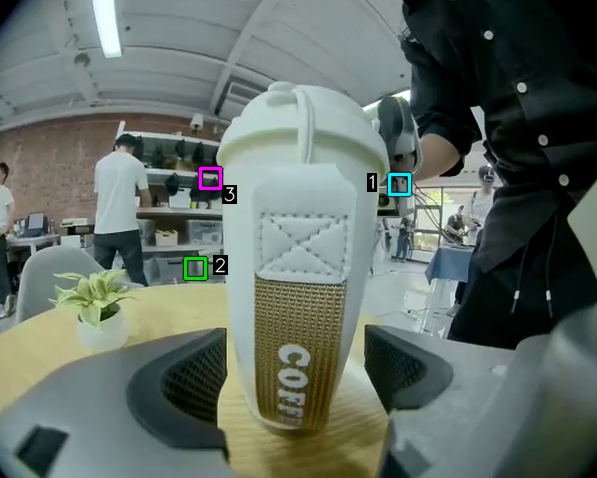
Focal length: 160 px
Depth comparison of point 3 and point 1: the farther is point 3.
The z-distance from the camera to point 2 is 1.79 m.
